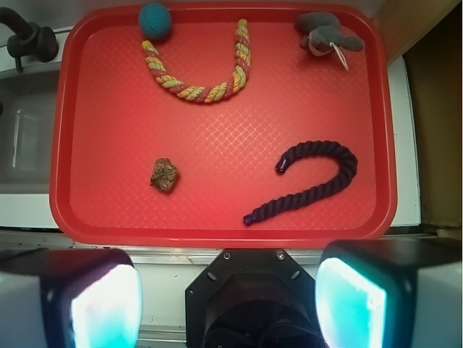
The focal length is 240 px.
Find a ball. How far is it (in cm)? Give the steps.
Location: (156, 19)
Opposite edges: (139, 21), (172, 21)
Span in pixels = 172 − 139 = 33 px
Physical span ≈ 4.2 cm
Depth = focal length × physical span ÷ span in pixels = 240 × 4.2 ÷ 33 = 30.5 cm
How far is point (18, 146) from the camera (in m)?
0.32
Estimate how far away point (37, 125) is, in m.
0.32
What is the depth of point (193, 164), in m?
0.30
